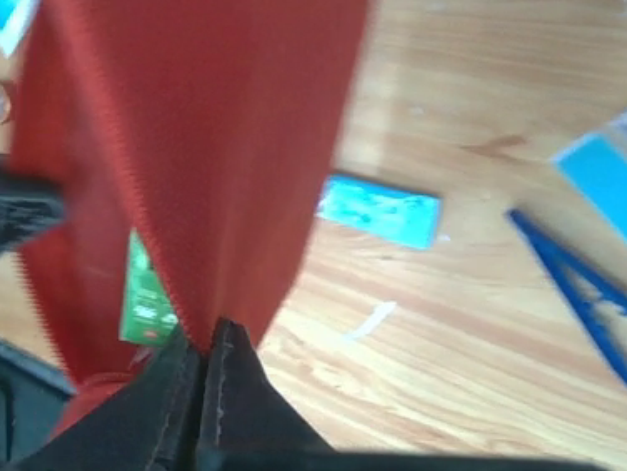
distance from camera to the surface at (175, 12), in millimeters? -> 104 millimeters
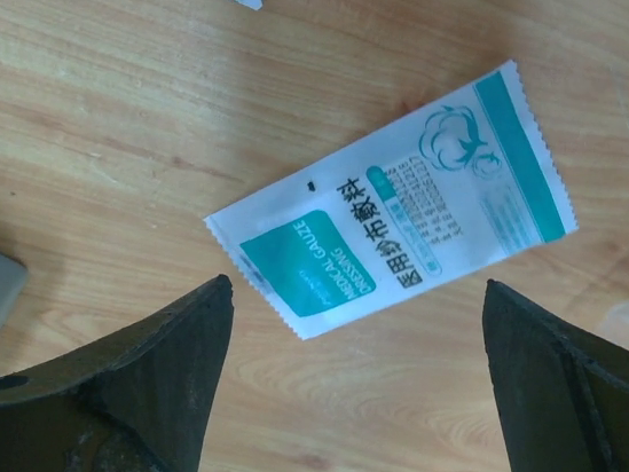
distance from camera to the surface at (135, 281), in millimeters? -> 178 millimeters
